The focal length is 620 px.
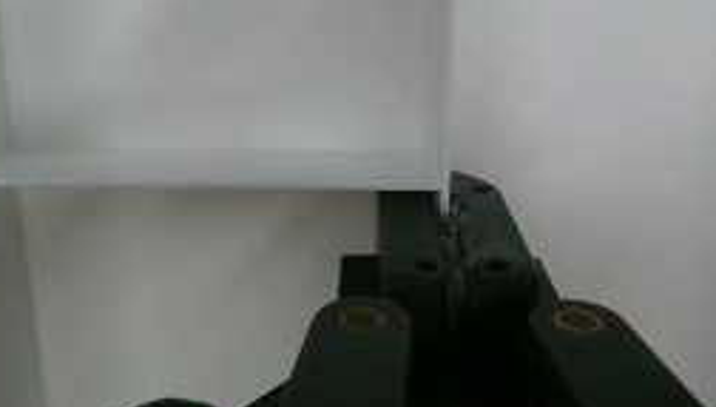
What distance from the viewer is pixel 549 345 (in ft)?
0.233

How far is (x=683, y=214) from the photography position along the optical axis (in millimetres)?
166

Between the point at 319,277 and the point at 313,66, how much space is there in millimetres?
57

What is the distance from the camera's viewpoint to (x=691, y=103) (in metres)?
0.161

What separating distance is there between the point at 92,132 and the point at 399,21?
0.088 m

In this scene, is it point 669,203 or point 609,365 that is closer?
point 609,365

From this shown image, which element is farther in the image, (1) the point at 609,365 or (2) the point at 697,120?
(2) the point at 697,120

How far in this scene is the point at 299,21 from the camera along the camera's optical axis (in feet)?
0.536

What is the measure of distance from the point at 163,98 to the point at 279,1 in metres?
0.041

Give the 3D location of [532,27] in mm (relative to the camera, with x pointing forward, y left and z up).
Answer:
(159, -46, 46)

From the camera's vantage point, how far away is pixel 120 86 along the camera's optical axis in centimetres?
16.7

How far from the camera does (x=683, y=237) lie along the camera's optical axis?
0.167m

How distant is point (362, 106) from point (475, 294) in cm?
9.4

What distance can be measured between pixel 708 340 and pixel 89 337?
0.582 ft

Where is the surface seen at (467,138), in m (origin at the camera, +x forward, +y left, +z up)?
(0.164, -0.029, 0.018)

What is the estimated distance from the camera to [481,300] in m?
0.082

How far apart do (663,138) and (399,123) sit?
0.072m

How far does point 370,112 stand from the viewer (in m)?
0.166

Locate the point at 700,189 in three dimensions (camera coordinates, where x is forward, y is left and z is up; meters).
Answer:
(0.165, -0.094, 0.004)

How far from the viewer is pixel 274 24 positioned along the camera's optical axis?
0.537 ft

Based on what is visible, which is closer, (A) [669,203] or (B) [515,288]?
(B) [515,288]
